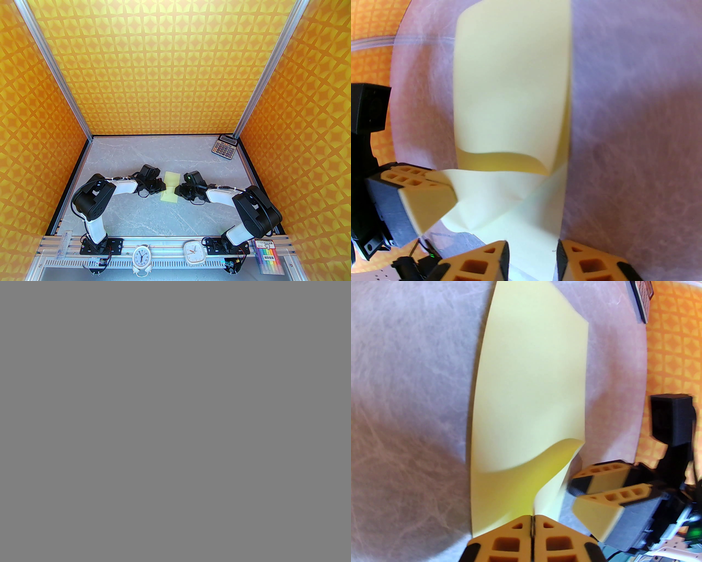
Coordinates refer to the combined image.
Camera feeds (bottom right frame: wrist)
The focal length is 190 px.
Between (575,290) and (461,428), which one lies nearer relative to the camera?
(461,428)

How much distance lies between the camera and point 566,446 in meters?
0.14

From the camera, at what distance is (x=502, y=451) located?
0.09 metres

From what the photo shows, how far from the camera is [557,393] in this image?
0.12 meters

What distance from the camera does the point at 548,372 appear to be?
0.348 feet

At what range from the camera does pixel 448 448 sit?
7.1 cm

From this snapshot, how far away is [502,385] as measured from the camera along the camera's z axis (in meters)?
0.08

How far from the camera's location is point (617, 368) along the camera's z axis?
0.20 meters

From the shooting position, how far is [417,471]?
0.06 meters

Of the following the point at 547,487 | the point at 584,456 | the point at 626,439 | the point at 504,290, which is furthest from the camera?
the point at 626,439

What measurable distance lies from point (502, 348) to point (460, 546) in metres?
0.11

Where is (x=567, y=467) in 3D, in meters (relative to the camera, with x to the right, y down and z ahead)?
(0.034, 0.033, 0.151)

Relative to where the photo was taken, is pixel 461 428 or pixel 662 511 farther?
pixel 662 511

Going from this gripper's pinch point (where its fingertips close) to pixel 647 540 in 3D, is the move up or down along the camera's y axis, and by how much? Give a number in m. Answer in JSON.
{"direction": "down", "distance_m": 0.059}

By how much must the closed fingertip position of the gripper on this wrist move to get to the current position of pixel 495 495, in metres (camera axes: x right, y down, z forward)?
(-0.012, -0.009, 0.004)

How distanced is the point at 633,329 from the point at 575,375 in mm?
250

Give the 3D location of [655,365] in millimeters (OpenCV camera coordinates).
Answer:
(420, -205, 462)

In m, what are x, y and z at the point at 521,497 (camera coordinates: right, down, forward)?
(-0.004, 0.044, 0.113)

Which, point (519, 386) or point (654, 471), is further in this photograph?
point (654, 471)

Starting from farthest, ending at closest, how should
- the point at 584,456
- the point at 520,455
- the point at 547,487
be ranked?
1. the point at 584,456
2. the point at 547,487
3. the point at 520,455

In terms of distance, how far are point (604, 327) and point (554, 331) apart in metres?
0.09

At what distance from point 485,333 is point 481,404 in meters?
0.03

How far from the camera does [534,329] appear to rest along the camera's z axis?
0.294 ft

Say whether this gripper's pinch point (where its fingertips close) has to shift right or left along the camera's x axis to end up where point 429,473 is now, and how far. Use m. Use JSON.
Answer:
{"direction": "left", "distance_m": 0.035}

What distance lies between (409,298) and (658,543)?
23.2cm

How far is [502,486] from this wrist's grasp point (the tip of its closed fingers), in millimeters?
17

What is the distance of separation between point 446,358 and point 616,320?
0.22 meters
